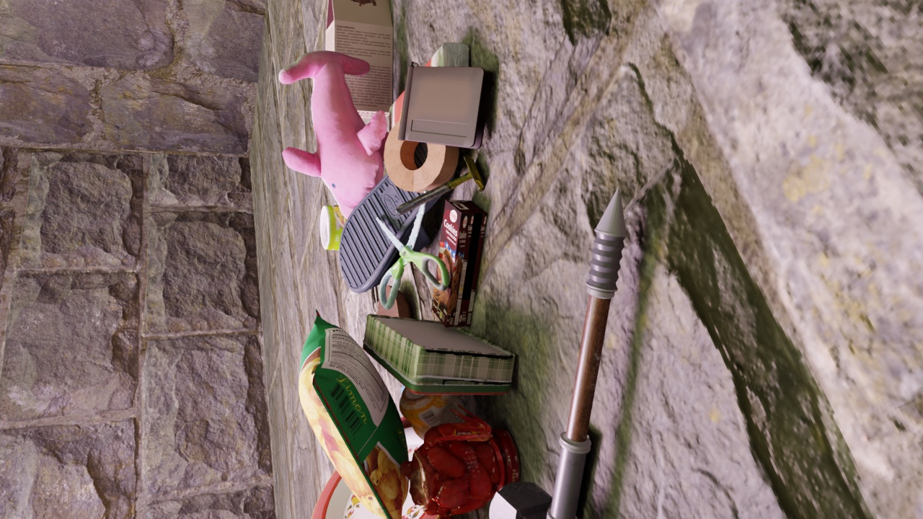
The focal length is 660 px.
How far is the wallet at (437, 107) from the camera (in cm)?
75.1
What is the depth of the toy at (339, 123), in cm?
98.1
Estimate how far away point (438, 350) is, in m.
0.718
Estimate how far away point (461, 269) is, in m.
0.763
